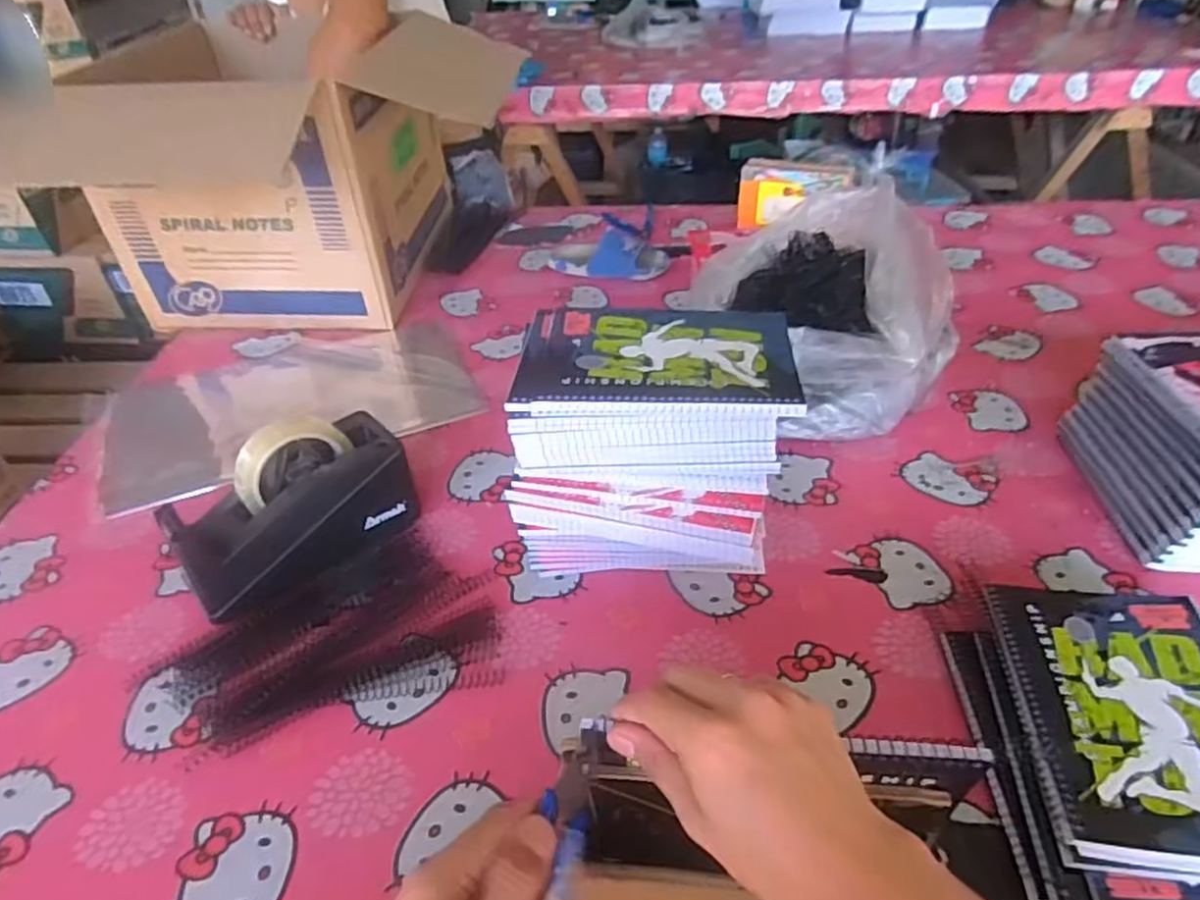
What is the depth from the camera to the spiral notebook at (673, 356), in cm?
56.7
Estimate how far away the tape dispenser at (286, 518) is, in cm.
61.3
